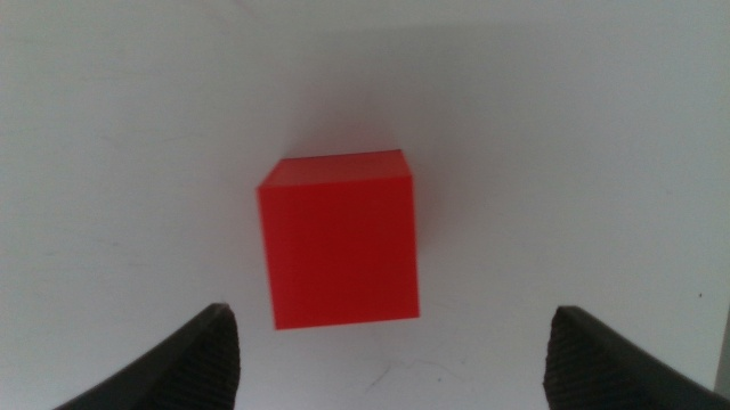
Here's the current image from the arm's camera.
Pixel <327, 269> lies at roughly 163 mm from the camera.
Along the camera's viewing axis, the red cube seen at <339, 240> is 161 mm out.
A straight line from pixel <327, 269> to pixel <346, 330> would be 77 mm long.
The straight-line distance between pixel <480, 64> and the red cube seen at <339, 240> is 93 mm.
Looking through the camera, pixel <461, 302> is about 229 mm away.
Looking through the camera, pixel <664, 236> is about 222 mm away.
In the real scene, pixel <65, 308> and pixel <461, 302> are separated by 170 mm, point to point.
